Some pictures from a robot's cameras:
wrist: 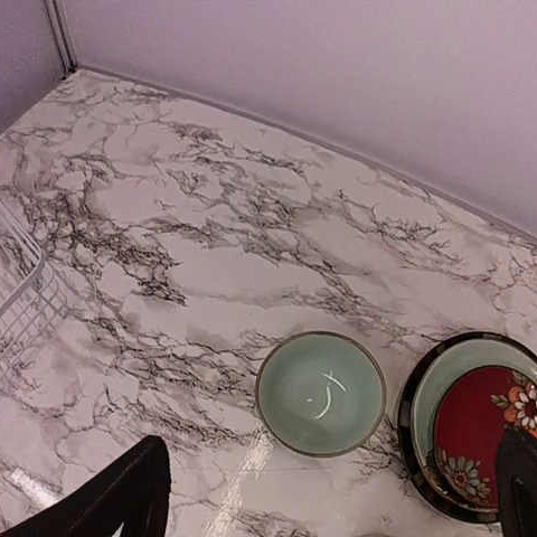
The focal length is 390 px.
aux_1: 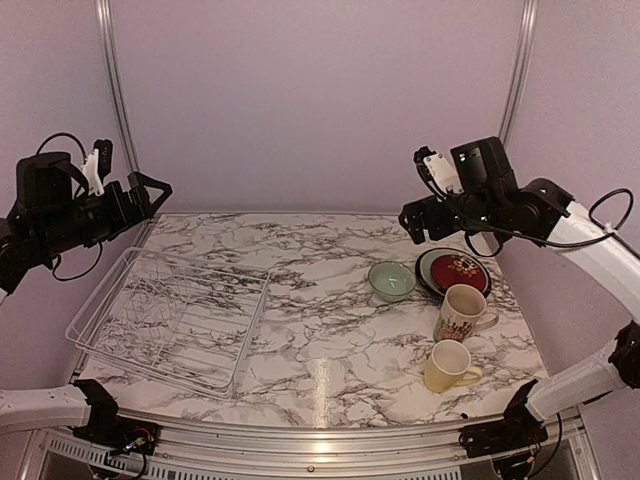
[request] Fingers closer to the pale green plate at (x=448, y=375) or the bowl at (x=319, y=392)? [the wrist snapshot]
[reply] That's the bowl.
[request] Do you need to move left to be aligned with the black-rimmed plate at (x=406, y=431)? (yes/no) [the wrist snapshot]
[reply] no
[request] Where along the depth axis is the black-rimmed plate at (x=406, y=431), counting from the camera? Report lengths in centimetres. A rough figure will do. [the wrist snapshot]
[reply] Close to 36 cm.
